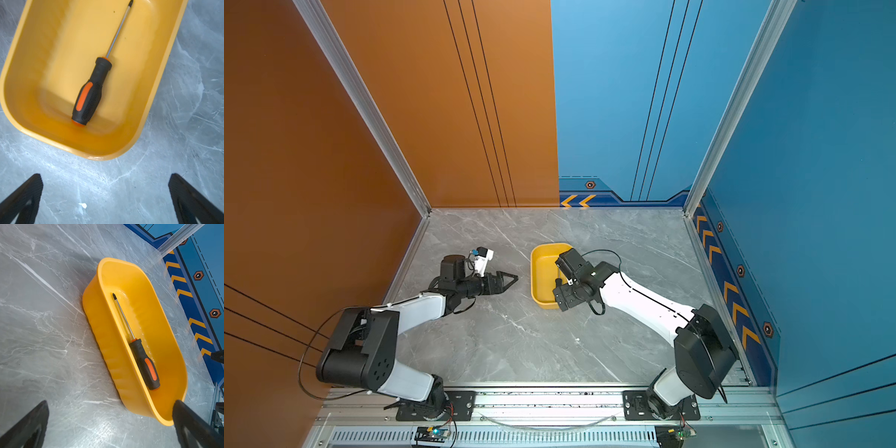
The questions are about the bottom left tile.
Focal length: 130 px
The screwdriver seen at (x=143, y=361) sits 16.4 cm from the gripper's fingertips.
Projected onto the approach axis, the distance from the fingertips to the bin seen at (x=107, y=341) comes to 10.4 cm.
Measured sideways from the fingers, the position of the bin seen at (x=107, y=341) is 0.6 cm left.
